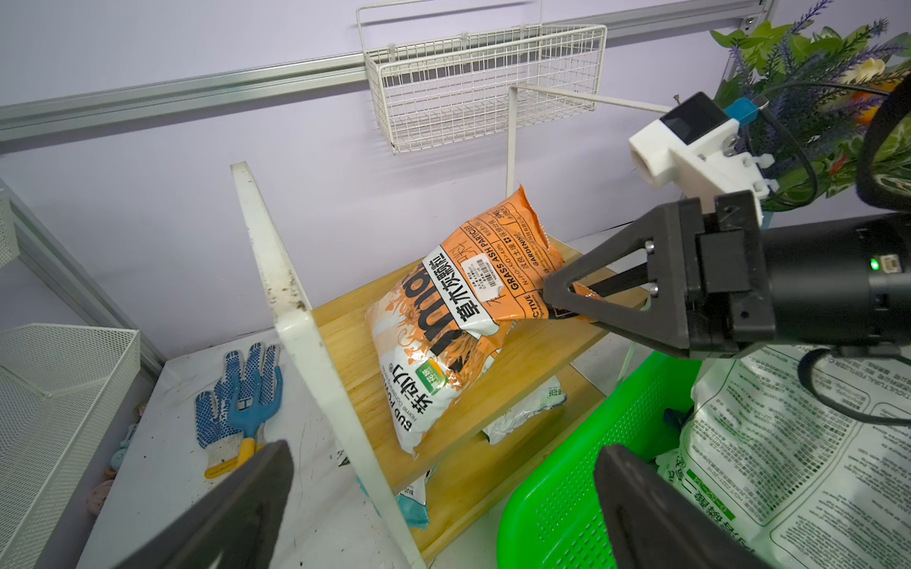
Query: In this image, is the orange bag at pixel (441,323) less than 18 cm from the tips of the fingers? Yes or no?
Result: yes
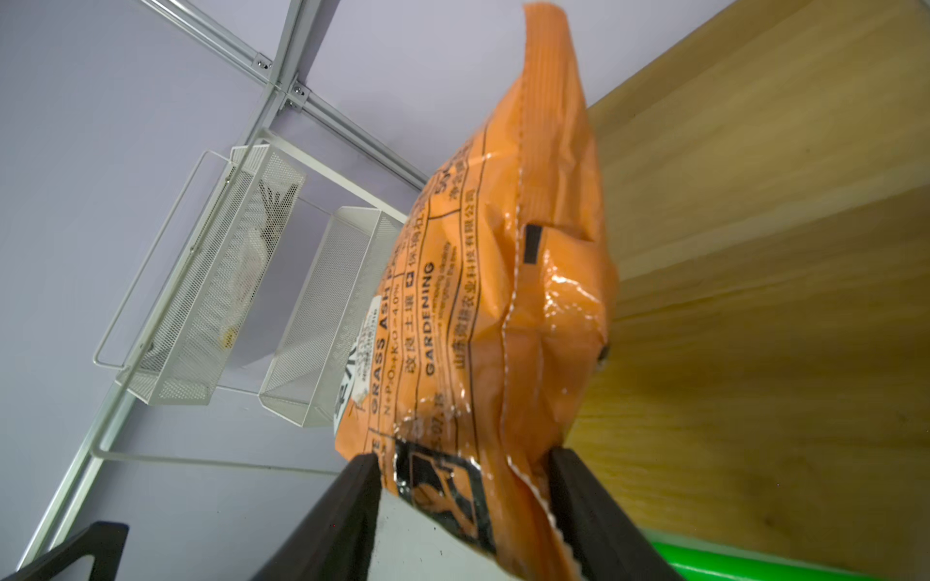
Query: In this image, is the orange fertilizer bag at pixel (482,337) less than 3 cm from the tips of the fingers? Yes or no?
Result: no
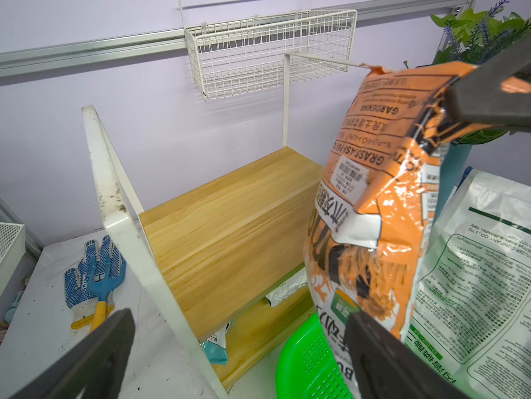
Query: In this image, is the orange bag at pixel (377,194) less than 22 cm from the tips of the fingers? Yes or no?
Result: yes
